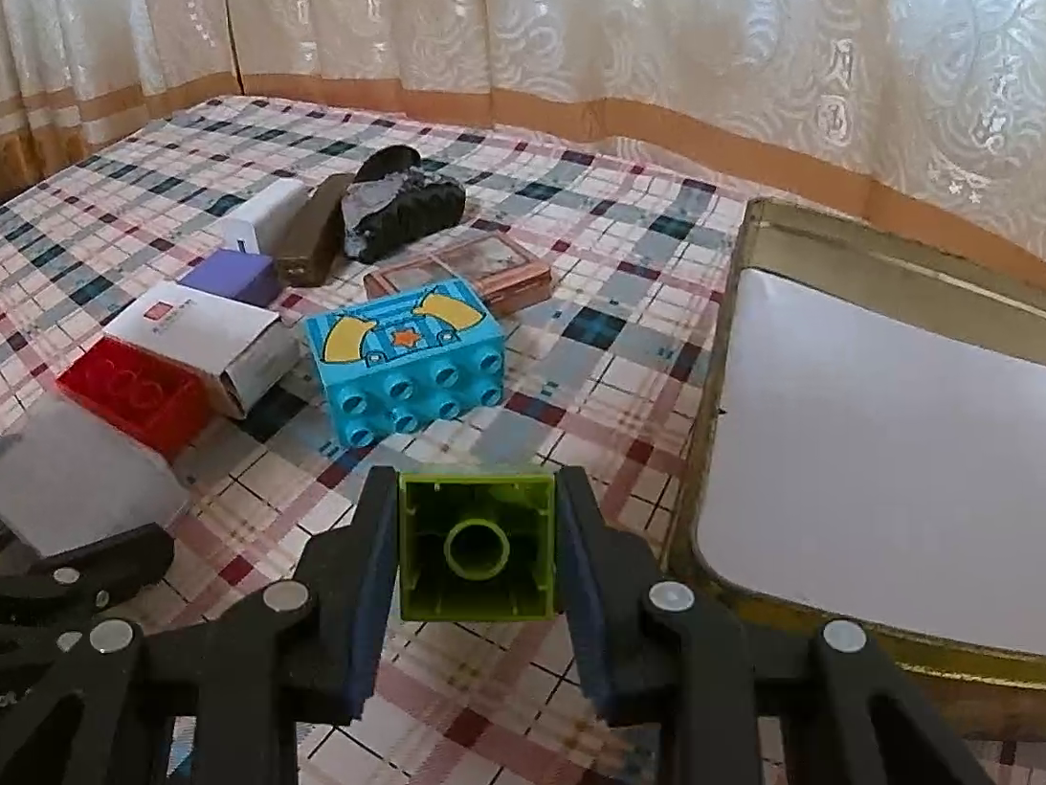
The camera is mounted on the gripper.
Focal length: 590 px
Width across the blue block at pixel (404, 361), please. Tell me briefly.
About 6.2 centimetres across.
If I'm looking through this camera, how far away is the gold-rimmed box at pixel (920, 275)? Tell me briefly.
Close to 21.8 centimetres.
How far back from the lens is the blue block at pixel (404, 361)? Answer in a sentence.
It's about 18.9 centimetres away.
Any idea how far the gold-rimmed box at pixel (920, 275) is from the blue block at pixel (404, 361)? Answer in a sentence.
They're about 23.8 centimetres apart.
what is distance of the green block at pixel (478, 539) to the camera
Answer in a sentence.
It's about 11.6 centimetres away.
